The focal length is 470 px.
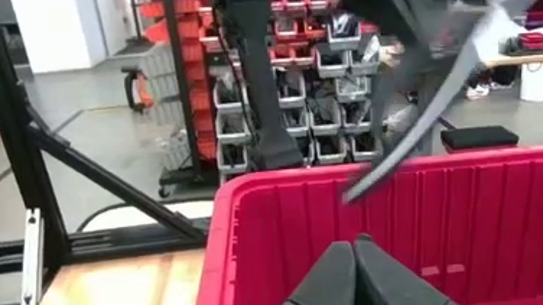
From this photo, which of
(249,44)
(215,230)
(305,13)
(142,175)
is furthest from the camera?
(142,175)

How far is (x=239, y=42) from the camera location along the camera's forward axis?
0.709 meters

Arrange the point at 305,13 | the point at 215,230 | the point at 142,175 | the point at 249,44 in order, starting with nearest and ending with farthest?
the point at 215,230 → the point at 249,44 → the point at 305,13 → the point at 142,175

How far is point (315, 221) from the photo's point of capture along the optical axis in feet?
1.721

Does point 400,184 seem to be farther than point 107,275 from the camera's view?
No

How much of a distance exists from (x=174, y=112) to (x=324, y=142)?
3.359 ft

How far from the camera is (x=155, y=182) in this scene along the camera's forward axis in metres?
3.098

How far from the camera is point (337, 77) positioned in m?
2.367

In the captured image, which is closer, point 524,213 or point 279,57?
point 524,213

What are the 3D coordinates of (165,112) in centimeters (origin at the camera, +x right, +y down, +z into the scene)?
(-66.9, -25.2, 305.6)

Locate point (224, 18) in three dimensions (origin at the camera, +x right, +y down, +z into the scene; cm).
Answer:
(-6.8, -19.7, 71.0)

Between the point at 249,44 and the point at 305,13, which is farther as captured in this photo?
the point at 305,13

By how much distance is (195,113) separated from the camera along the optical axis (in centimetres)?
287.6

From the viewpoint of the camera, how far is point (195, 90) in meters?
2.797

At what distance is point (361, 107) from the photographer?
8.153 feet

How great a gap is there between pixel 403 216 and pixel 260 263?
171 millimetres

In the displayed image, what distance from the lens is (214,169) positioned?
9.898 ft

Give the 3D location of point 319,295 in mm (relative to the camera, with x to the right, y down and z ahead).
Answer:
(8, 23, 73)

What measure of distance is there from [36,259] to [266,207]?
412mm

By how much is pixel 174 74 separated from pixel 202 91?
0.770 feet

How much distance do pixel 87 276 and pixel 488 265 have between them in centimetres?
59.0

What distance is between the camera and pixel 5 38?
2.245 ft

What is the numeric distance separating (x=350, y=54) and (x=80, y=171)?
5.879 feet
